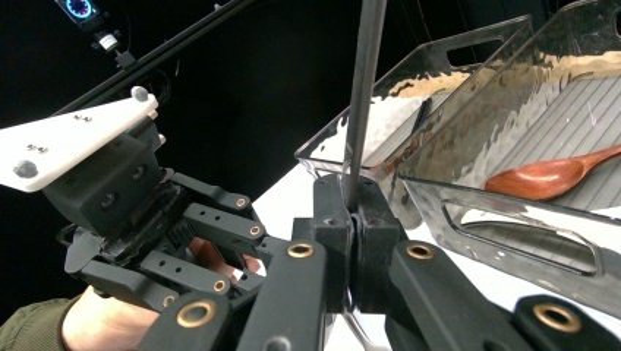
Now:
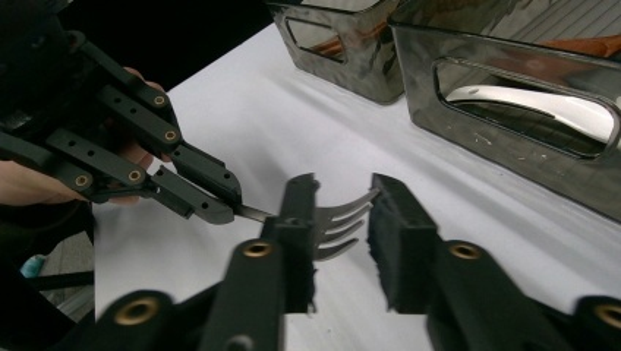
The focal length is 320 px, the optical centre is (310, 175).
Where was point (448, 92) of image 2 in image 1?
[460, 219]
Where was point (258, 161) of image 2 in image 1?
hidden
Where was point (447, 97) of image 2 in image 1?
[460, 221]
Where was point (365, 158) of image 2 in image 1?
hidden
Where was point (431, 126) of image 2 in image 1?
[454, 248]
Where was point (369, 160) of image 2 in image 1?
hidden
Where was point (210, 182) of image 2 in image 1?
moved
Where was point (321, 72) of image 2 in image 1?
hidden
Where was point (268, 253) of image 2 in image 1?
on the gripper
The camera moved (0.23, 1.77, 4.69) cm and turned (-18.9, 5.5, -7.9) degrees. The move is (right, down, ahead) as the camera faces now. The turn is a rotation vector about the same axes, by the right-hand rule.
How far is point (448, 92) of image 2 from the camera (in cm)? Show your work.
In image 1: (460, 219)
Lens distortion: small
With the camera's turn undone = (460, 219) rotated by (18.9, -5.5, 7.9) degrees = (424, 131)
Shift in y = 131 - 92 = 39 px
Pixels from centre = 131 - 175 = -44 px
Depth = (focal length × move down - pixels from centre × move ahead) / shift = (320 × 1.77 - (-44) × 4.69) / 39 = (566.4 - (-206.36)) / 39 = 772.76 / 39 = 19.8 cm
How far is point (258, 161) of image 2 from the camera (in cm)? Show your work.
In image 1: hidden, so can't triangulate
Estimated depth ≈ 27.0 cm
